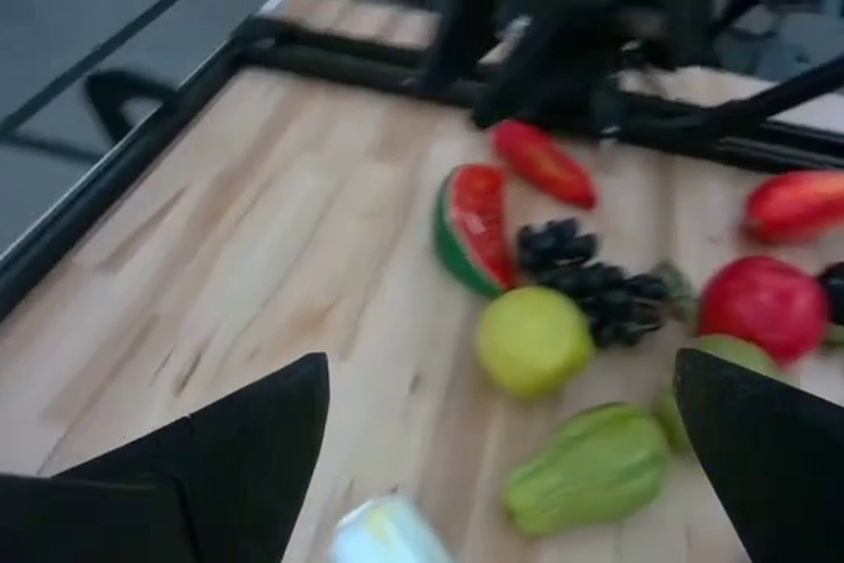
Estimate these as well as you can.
Between the claim that the yellow-green fruit at (532, 338) is further left than the red fruit at (765, 305) and the claim that the red fruit at (765, 305) is further left than the yellow-green fruit at (532, 338), which is correct, the first claim or the second claim? -> The first claim
If the red fruit at (765, 305) were pushed directly away from the yellow-green fruit at (532, 338), would it move to the right or left in the image? -> Right
